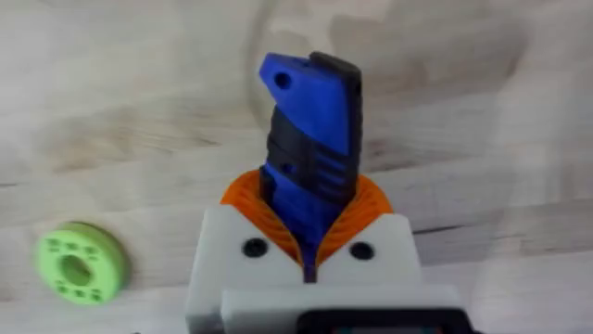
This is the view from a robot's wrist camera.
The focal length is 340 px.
<question>The blue screwdriver at (310, 110) and the point at (135, 161): distance? Answer in a sentence.</question>
<answer>I'd say 220 millimetres.</answer>
<question>Camera-to-point at (188, 29) range? Tell me briefly.</question>
<answer>259 millimetres, roughly.</answer>
<question>Depth estimate for the point at (145, 180), please. Answer in a sentence.</question>
<answer>The camera is 318 millimetres from the point at (145, 180).</answer>
<question>What's the depth to the point at (331, 129)? Tell me briefly.</question>
<answer>Roughly 159 millimetres.</answer>
<question>Is the blue screwdriver at (310, 110) more in the foreground than the point at (78, 216)?</question>
<answer>yep</answer>
<question>Which has the lower depth value, the point at (104, 30) or the point at (135, 161)? Answer in a sentence.</question>
<answer>The point at (104, 30) sits closer.</answer>
<question>Distance of the point at (78, 266) from camera < 300 millimetres?</question>
<answer>nope</answer>
<question>Work out how far the point at (78, 266) is from the point at (78, 216). Answer in a sentence.</question>
<answer>It comes to 57 millimetres.</answer>
